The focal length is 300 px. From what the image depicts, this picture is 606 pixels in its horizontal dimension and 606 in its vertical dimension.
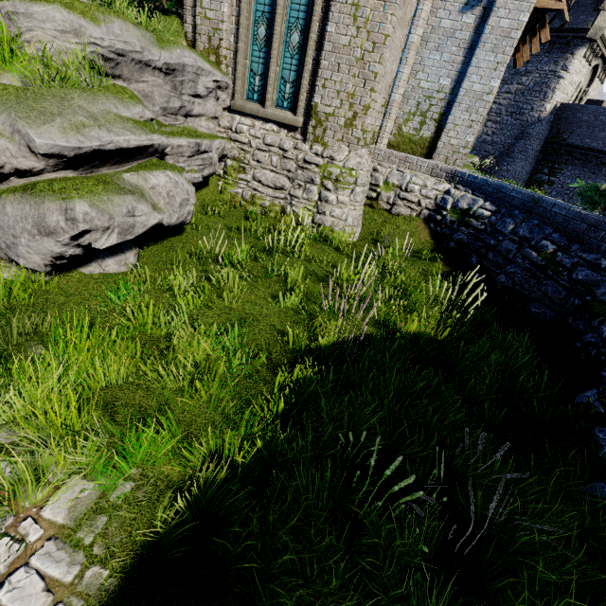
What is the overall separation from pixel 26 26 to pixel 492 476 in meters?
9.65

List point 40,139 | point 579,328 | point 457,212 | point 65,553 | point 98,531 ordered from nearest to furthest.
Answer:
point 65,553 < point 98,531 < point 40,139 < point 579,328 < point 457,212

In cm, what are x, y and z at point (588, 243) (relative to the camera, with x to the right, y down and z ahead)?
(573, -119, 608)

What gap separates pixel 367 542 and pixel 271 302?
13.1ft

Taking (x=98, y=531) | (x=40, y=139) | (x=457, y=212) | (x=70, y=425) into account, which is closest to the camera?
(x=98, y=531)

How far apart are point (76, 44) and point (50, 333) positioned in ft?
17.7

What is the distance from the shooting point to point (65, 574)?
2.24m

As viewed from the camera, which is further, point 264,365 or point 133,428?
point 264,365

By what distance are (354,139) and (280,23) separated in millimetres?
3480

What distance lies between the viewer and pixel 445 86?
9.68 m

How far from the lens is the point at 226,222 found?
8734mm

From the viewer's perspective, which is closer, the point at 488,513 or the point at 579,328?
the point at 488,513

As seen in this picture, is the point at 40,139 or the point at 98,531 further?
the point at 40,139

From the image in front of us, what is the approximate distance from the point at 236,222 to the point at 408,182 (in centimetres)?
539

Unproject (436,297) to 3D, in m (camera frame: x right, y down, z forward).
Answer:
(3.29, -0.13, 7.49)

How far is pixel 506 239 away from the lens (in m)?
7.35

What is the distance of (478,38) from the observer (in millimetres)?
8930

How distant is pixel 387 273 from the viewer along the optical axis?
776 cm

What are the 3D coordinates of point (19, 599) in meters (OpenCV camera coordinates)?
(-1.95, 2.04, 2.09)

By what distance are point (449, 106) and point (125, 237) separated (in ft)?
34.7

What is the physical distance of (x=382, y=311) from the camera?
233 inches

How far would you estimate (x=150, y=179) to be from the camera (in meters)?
5.54

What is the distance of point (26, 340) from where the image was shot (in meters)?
3.88
